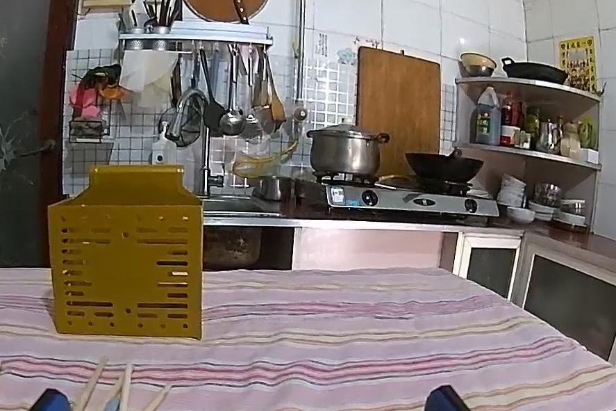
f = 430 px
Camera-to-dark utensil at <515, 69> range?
1.51 m

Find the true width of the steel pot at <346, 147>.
0.24 m

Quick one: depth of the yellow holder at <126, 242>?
0.40 m

